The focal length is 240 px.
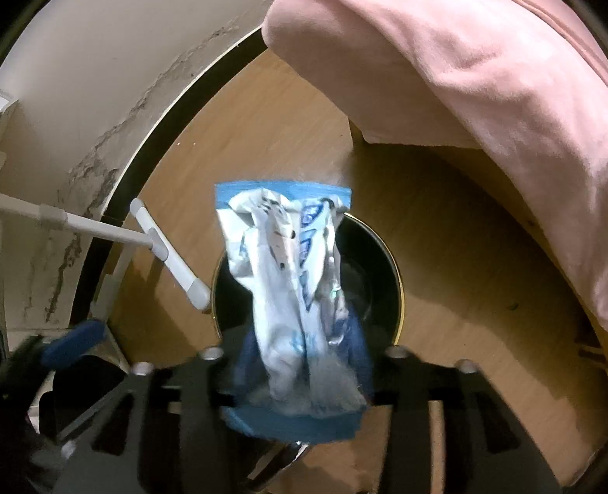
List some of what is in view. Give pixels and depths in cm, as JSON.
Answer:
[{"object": "crumpled blue-and-white plastic bag", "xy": [289, 260], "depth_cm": 9.5}]

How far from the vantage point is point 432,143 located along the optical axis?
0.214 meters

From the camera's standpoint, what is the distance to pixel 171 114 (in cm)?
66.5

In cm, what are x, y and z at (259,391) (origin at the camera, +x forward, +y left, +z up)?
(7.7, 1.7, -5.4)

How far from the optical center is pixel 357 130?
515mm

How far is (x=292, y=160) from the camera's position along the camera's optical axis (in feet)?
1.951

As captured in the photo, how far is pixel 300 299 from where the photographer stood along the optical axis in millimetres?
90

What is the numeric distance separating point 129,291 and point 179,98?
28.30 inches

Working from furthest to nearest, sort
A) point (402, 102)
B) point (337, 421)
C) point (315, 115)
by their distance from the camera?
point (315, 115) > point (402, 102) > point (337, 421)

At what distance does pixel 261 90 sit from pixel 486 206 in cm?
76.6

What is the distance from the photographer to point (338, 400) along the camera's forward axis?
7.0 centimetres

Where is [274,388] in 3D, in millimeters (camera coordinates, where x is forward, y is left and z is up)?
(76, 11, -51)

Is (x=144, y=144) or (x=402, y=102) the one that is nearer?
(x=402, y=102)

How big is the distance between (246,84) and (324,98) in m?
0.323

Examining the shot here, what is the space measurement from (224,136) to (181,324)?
1.948 ft

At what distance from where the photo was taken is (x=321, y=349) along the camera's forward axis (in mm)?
80

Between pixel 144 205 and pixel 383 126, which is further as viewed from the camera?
pixel 144 205

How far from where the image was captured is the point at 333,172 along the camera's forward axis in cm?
56.3
